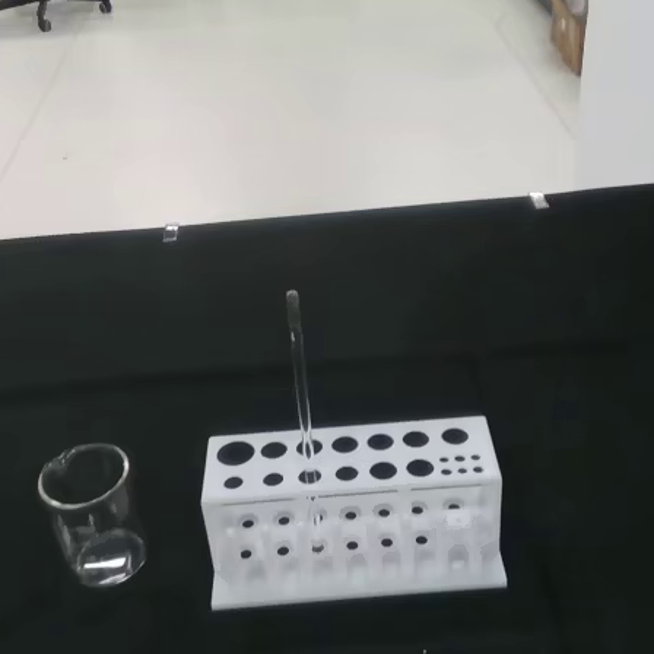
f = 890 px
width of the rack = 0.13 m
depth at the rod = 0.66 m
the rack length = 0.23 m
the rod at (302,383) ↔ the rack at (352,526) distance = 0.13 m
